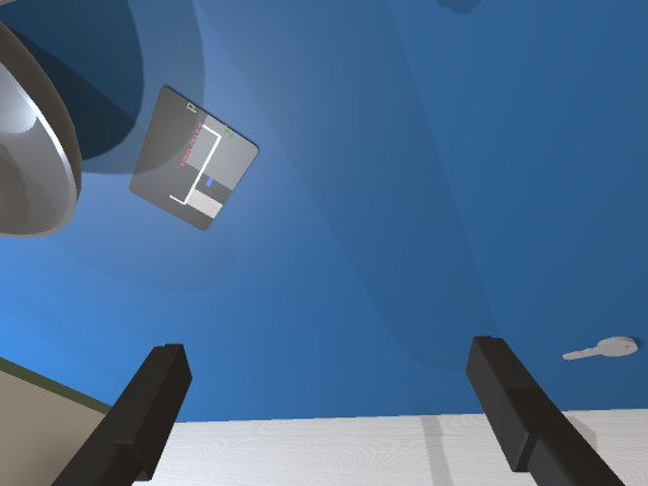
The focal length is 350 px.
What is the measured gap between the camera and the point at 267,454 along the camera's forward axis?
53.2 centimetres

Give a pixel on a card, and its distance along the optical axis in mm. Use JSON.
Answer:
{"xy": [189, 161], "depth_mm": 198}

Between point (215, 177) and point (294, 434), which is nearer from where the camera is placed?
point (215, 177)

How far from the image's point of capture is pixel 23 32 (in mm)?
161

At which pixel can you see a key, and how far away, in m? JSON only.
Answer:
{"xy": [606, 348], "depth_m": 0.259}

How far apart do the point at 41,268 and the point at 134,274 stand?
9.8cm

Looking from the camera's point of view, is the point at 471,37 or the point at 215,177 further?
the point at 215,177

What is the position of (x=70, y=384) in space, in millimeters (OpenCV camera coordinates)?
(-423, 235, 580)

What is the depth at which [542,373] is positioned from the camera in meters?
0.307

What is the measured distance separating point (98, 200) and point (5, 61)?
0.400 feet

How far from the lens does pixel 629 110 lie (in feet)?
0.470

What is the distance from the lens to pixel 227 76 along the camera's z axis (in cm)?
16.0

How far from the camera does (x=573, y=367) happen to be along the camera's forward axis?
0.291 m

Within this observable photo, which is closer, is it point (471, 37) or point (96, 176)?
point (471, 37)

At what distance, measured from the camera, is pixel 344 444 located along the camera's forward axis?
0.478 m

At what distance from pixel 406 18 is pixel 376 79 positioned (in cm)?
2.5

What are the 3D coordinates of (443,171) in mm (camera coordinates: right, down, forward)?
(61, -36, 177)

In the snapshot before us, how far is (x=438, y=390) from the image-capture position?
1.201 ft

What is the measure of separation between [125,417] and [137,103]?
0.152 metres
